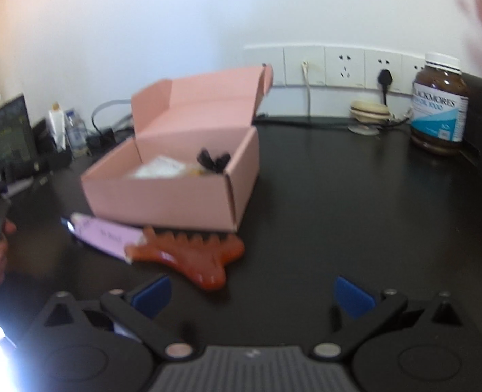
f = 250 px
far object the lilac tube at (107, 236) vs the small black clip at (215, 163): the small black clip
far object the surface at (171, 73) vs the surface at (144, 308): the surface at (171, 73)
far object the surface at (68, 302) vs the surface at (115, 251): the surface at (115, 251)
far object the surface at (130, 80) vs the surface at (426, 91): the surface at (130, 80)
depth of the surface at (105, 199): 235 mm
